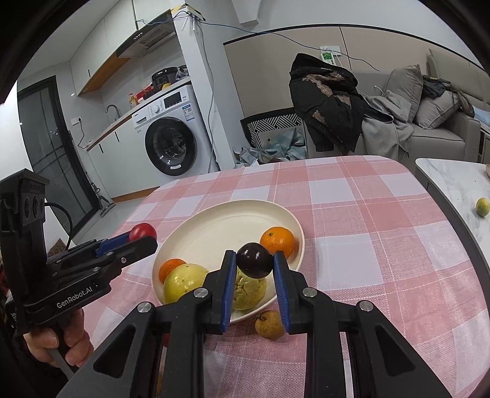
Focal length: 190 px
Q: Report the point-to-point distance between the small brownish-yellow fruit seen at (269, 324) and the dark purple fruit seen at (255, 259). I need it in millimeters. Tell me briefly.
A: Around 65 millimeters.
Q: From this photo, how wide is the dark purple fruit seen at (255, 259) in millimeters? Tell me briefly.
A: roughly 25 millimeters
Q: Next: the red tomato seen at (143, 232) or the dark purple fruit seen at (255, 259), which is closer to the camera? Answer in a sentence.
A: The nearer one is the dark purple fruit.
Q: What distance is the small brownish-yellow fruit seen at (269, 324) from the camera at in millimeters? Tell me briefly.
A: Roughly 132 millimeters from the viewpoint.
